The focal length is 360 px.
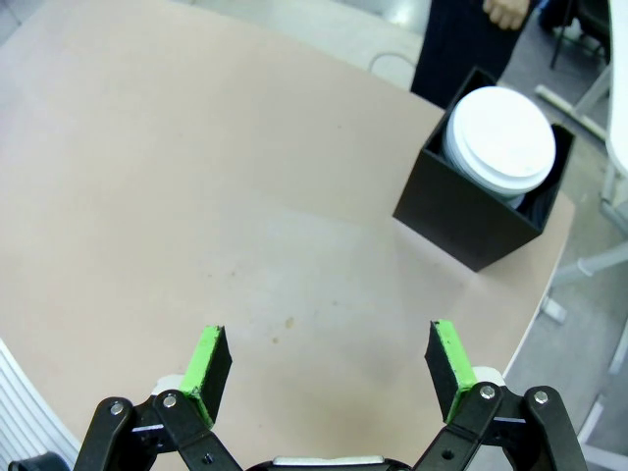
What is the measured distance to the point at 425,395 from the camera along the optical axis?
0.33m

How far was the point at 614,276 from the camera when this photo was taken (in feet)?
3.98

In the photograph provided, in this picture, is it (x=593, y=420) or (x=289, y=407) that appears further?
(x=593, y=420)

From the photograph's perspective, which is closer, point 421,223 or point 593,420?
point 421,223

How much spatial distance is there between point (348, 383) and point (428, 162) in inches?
8.70

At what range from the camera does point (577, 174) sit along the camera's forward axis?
133.8 centimetres

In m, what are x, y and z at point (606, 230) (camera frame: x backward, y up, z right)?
(-1.267, 0.063, 1.360)

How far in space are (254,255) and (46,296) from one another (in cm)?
29.5

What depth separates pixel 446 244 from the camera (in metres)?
0.35

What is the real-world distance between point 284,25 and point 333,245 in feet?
5.62

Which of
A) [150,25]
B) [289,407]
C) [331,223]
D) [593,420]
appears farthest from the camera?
[593,420]

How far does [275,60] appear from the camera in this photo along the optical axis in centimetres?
44.6

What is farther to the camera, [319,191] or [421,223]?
[319,191]

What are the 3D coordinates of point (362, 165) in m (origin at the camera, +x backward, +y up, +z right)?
(-0.396, 0.088, 0.054)

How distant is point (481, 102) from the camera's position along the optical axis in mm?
239

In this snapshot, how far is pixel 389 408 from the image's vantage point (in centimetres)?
32.6

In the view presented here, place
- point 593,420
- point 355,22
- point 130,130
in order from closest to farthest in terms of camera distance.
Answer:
point 130,130 < point 593,420 < point 355,22

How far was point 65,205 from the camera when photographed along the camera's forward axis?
406 millimetres

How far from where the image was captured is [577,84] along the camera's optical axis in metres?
1.48

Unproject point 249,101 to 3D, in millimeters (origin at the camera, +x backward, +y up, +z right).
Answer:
(-428, 182, -83)

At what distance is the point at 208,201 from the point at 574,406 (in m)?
1.56

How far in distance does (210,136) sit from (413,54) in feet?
4.91

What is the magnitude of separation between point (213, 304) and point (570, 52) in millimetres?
2398
